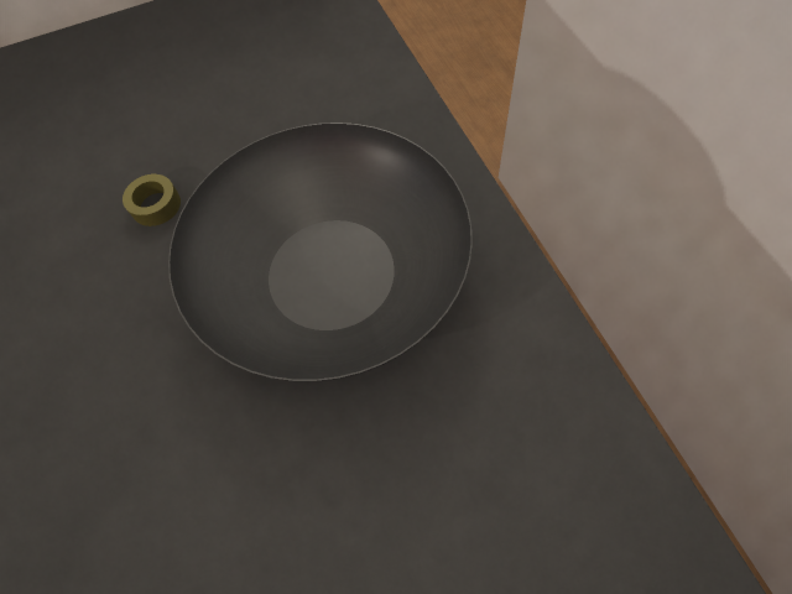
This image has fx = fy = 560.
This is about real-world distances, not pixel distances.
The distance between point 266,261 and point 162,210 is 120 millimeters.
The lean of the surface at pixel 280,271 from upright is 90 deg.
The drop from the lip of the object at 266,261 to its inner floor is 61 millimeters.
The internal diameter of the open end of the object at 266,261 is 249 millimeters.
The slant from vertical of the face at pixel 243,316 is 56 deg.
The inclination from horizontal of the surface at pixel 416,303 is 35 deg.
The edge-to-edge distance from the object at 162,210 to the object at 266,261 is 66 millimeters.
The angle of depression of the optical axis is 62 deg.
